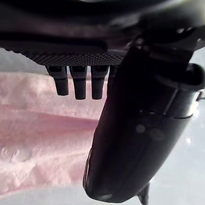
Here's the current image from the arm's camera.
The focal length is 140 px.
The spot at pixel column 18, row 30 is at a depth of 5.1 cm.
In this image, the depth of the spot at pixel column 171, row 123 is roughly 4.8 cm.
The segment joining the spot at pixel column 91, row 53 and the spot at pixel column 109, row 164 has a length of 4.9 cm.
